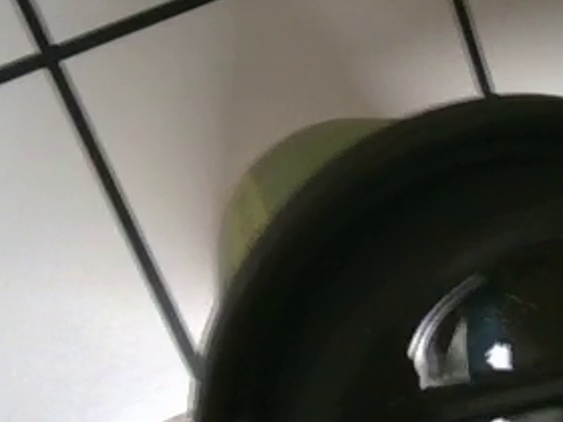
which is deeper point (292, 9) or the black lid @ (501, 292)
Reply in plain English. Measured from the camera, the farther of point (292, 9) and the black lid @ (501, 292) is point (292, 9).
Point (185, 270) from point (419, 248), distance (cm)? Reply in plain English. distance from point (185, 270) to point (419, 248) is roughly 12.4 cm
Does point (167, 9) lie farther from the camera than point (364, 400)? yep
